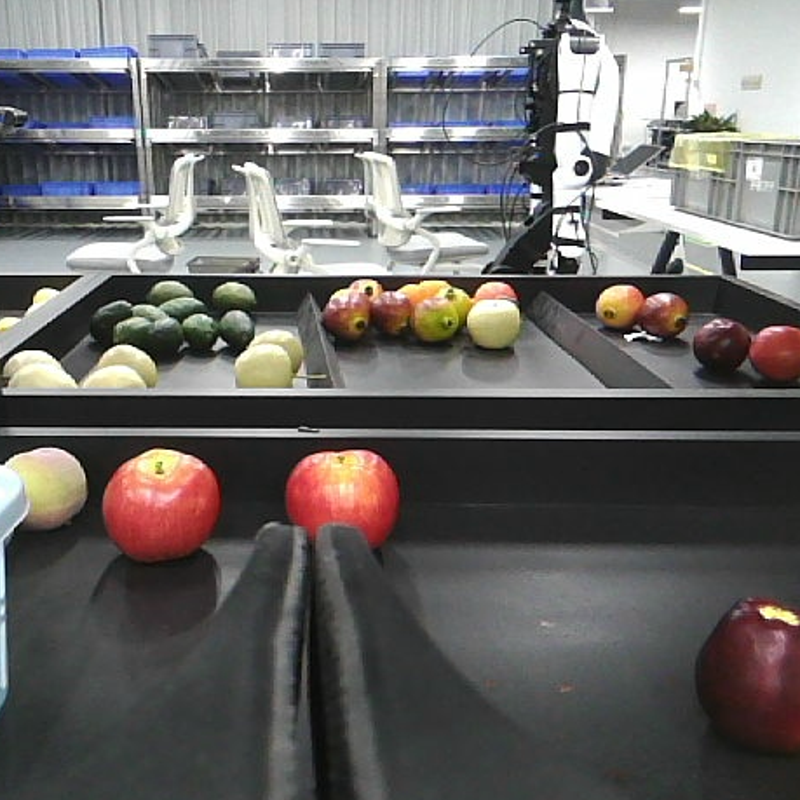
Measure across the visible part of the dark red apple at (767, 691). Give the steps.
True size ~ 8.6 cm
Opposite edges: (767, 600), (767, 752)
Apparent size = 752 - 600 = 152 px
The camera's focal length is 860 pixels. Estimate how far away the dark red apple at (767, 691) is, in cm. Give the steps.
Depth = focal length * true size / apparent size = 860 * 8.6 / 152 = 48.7 cm
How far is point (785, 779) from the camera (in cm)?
49.7
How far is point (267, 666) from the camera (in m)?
0.08
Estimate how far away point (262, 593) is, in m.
0.10
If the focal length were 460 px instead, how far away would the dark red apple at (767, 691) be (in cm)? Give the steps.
Depth = focal length * true size / apparent size = 460 * 8.6 / 152 = 26.0 cm
